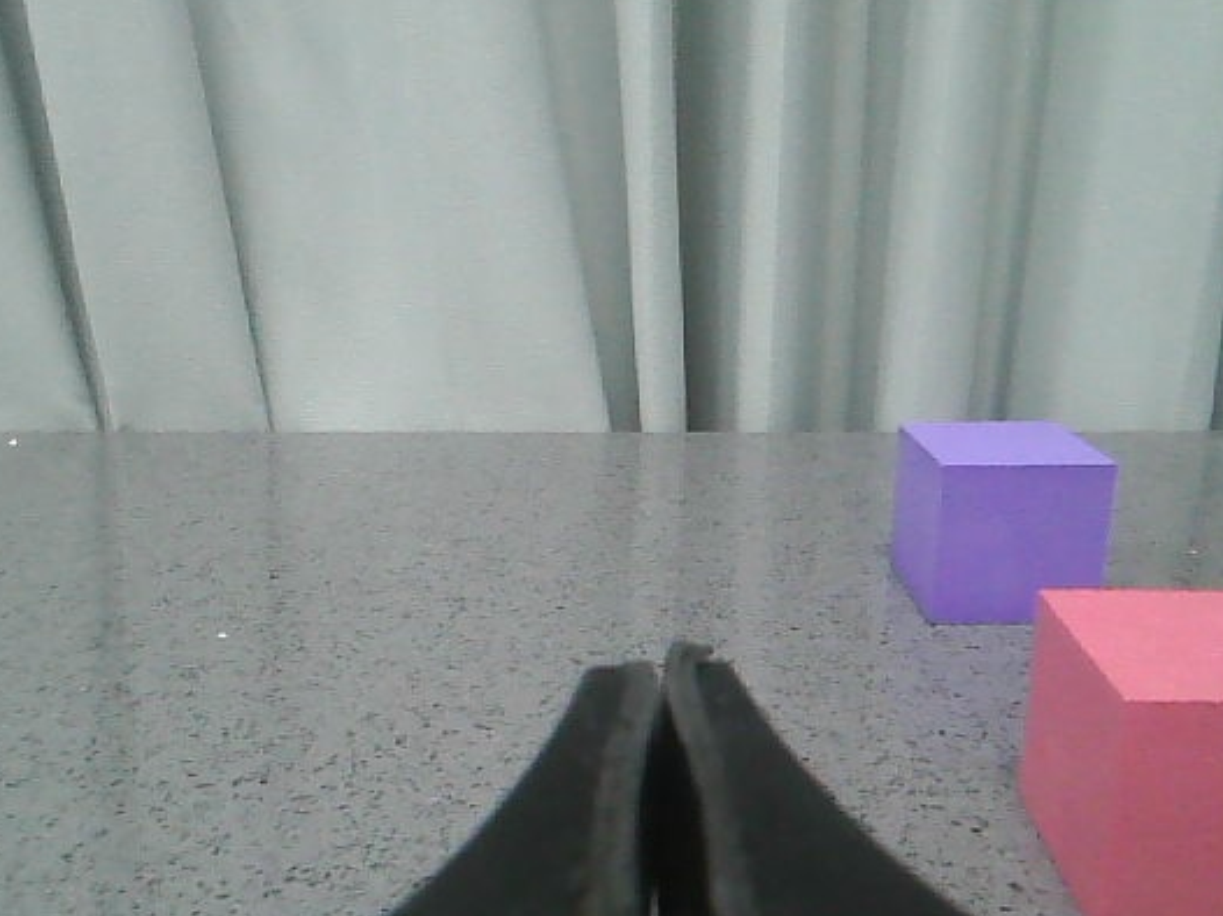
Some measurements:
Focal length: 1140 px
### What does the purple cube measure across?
To grasp the purple cube, the gripper must open about 8.0 cm.

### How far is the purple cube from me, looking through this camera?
The estimated depth of the purple cube from the camera is 39.9 cm.

